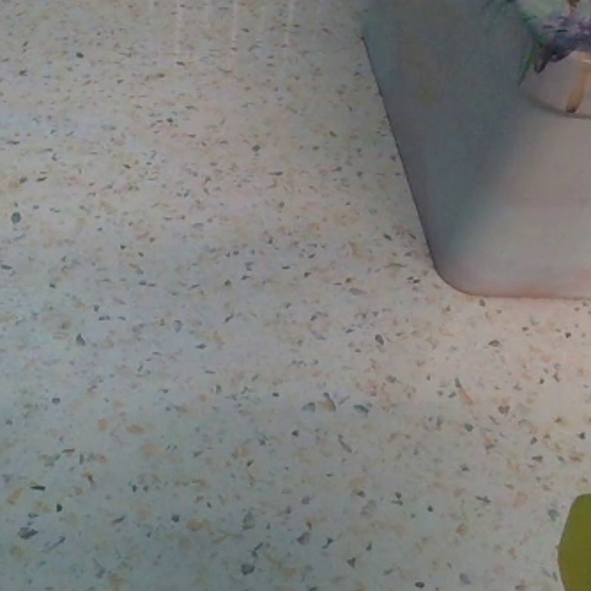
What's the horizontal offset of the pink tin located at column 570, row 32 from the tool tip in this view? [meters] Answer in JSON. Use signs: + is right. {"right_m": 0.086}
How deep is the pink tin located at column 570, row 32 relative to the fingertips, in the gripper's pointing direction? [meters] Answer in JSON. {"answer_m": 0.113}
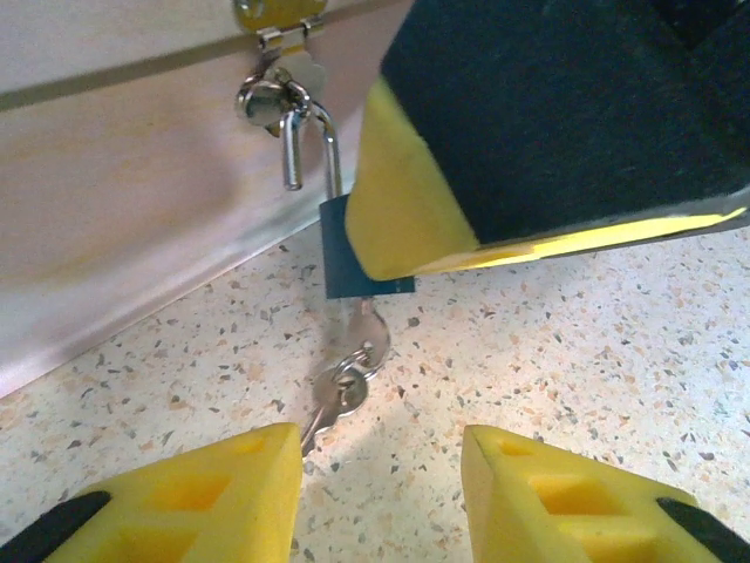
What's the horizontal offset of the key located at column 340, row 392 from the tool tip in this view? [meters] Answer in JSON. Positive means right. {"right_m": -0.011}
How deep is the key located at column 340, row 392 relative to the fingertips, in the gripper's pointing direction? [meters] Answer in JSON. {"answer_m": 0.027}
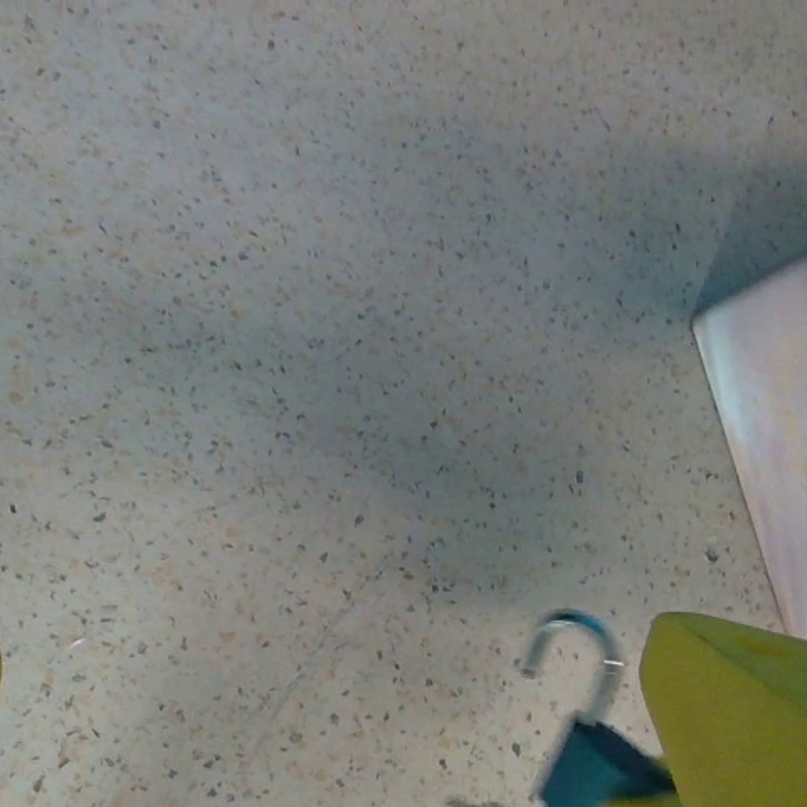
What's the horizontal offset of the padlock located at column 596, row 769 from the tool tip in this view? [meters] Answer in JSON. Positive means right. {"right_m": 0.063}
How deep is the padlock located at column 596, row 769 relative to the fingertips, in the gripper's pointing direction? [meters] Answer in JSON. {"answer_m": 0.026}
